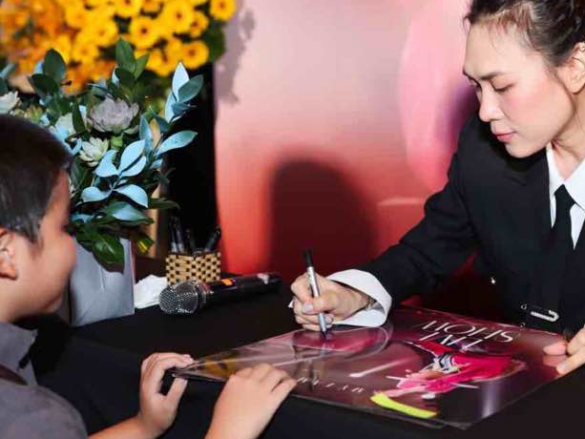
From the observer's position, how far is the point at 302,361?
136 centimetres

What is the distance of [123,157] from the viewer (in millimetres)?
1611

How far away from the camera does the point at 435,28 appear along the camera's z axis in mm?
3243

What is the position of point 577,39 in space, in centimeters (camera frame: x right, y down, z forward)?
(52, -33, 171)

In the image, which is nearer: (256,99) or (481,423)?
(481,423)

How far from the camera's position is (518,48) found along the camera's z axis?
170 cm

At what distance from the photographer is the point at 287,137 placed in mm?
3733

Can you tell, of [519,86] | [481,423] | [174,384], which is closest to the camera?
[481,423]

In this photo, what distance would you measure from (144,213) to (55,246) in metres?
0.52

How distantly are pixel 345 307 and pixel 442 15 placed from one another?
1874 mm

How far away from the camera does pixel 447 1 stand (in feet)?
10.5

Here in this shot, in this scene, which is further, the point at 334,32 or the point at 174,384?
the point at 334,32

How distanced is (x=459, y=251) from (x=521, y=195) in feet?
0.65

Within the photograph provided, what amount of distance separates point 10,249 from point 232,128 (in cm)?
273

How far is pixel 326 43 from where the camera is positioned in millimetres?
3557

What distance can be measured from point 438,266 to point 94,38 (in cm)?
150

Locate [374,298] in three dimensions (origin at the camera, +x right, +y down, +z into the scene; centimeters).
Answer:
(14, 13, 164)

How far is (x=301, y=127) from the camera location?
145 inches

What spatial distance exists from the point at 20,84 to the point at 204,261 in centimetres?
152

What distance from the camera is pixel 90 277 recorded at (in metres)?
1.66

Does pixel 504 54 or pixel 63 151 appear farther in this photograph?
pixel 504 54

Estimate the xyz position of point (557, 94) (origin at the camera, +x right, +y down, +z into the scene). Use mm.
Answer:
(482, -229, 1726)

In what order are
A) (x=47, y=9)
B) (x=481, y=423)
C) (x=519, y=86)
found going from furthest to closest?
(x=47, y=9) → (x=519, y=86) → (x=481, y=423)
